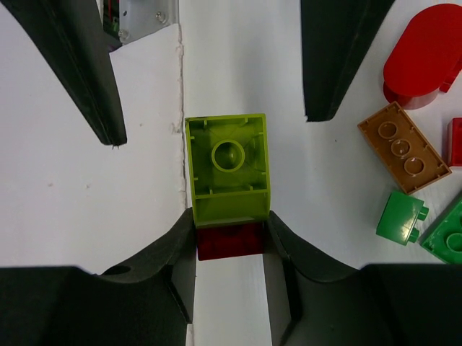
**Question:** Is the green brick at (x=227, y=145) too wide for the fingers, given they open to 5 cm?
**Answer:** nope

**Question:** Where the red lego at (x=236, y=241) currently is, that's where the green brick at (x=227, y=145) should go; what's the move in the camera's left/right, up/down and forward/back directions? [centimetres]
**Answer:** right by 0.4, then down by 4.3, then forward by 1.6

